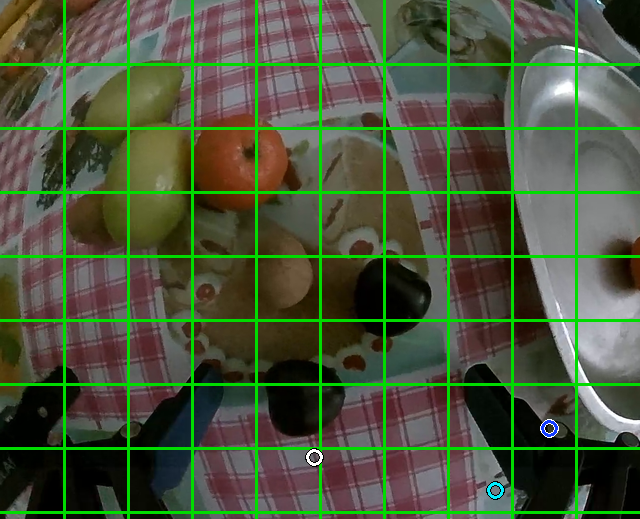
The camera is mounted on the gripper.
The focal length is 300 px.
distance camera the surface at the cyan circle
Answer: about 95 millimetres
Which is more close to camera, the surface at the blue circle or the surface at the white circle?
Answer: the surface at the blue circle
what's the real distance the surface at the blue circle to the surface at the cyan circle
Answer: about 81 millimetres
